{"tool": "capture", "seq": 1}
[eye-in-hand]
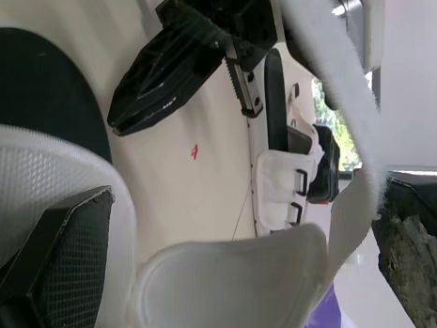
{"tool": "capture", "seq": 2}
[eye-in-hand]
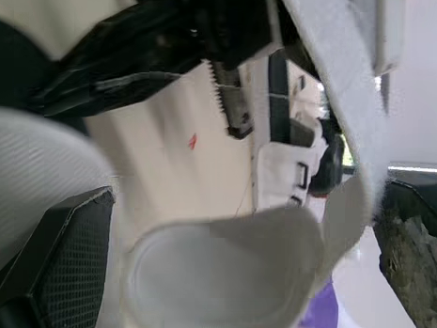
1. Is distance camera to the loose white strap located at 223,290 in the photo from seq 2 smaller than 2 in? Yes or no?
no
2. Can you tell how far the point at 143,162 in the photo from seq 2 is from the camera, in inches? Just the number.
9
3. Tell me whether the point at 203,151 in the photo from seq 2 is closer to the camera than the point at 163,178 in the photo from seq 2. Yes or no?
no
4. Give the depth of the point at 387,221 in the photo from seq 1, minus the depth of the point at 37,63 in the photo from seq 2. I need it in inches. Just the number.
-2
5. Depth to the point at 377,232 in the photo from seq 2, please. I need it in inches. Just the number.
4
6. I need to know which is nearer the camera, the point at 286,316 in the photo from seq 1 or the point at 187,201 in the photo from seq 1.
point at 286,316 in the photo from seq 1
